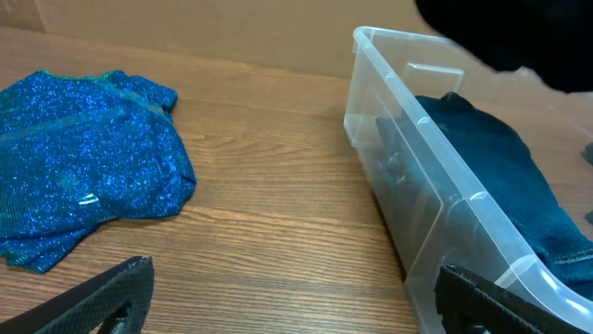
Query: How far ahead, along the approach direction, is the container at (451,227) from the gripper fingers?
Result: Roughly 9.2 centimeters.
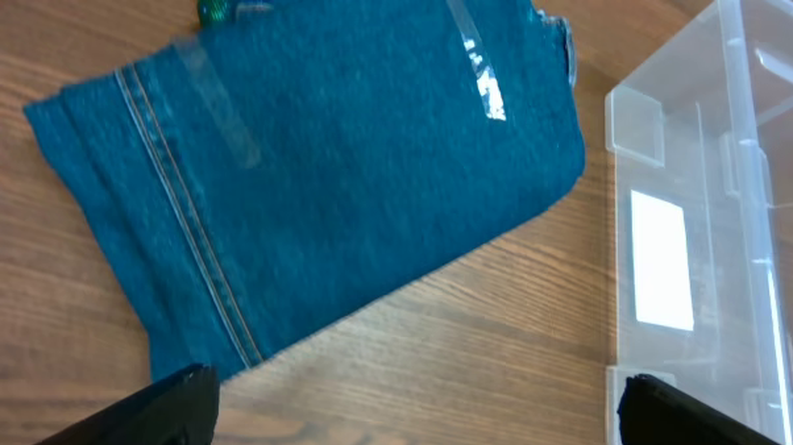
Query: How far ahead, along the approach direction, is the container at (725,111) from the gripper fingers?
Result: Roughly 22.8 centimeters.
